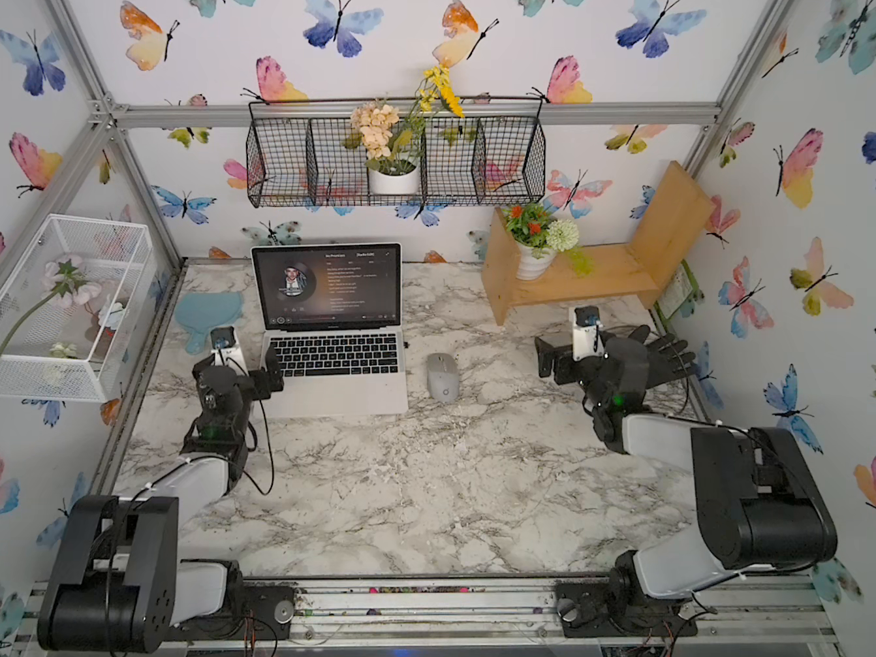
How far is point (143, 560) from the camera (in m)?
0.436
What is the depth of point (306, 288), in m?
1.031
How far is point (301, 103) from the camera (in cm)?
96.6
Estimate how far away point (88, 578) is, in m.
0.440
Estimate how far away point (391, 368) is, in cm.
103.0
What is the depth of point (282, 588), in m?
0.778
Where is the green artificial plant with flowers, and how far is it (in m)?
(530, 226), 0.974 m
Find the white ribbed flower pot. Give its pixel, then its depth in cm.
(532, 263), 102.0 cm
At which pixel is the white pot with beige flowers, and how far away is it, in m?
(391, 162), 0.908 m
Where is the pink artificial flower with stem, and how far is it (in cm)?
(64, 279), 73.0 cm
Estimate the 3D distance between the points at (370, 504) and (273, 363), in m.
0.300
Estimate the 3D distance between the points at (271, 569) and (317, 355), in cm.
41.0
